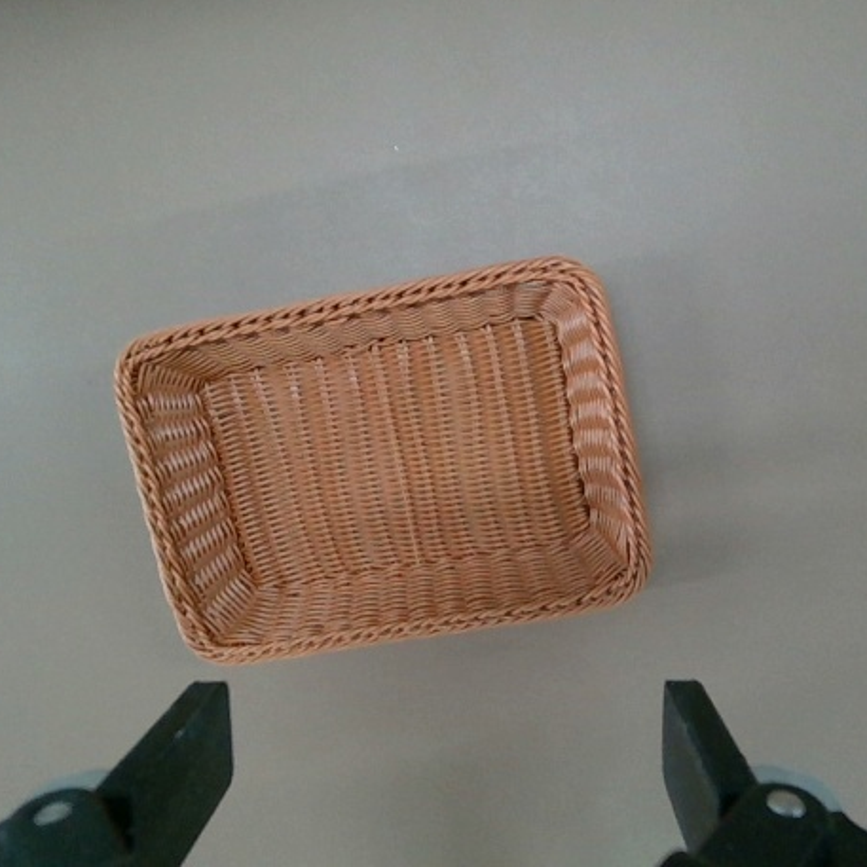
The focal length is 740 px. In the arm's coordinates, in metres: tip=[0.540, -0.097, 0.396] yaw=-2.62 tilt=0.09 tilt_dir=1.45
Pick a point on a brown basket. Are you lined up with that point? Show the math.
Brown basket: at (384, 458)
Where the gripper would land: (510, 416)
Offset right in the picture ≈ -0.097 m
Offset up in the picture ≈ -0.031 m
Picture right, in the arm's axes = (cos(yaw), sin(yaw)) = (cos(-2.62), sin(-2.62)) = (-0.867, -0.498)
Picture up, in the arm's axes = (-sin(yaw), cos(yaw)) = (0.498, -0.867)
Move = offset right × picture right + offset up × picture up = -0.097 × (-0.867, -0.498) + (-0.031) × (0.498, -0.867) = (0.069, 0.075) m
New position = tip + move = (0.540, -0.097) + (0.069, 0.075) = (0.609, -0.022) m
Length of the move = √(0.069² + 0.075²) = 0.102 m
Lined up (within 0.02 m)? 0.102 ≥ 0.02, so no
